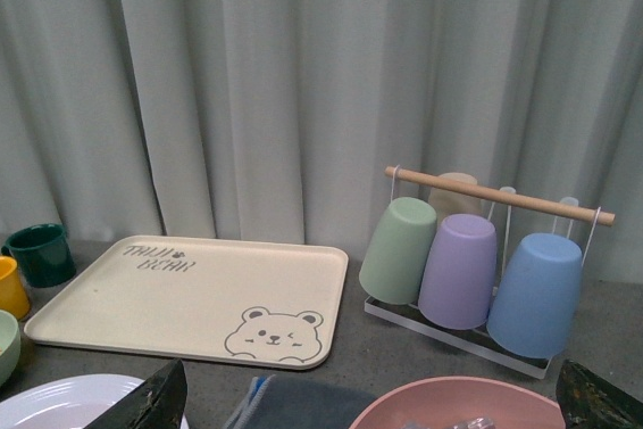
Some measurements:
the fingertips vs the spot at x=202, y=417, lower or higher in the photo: higher
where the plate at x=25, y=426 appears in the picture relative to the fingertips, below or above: below
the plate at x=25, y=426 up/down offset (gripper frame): down by 254mm
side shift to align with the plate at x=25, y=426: left by 279mm
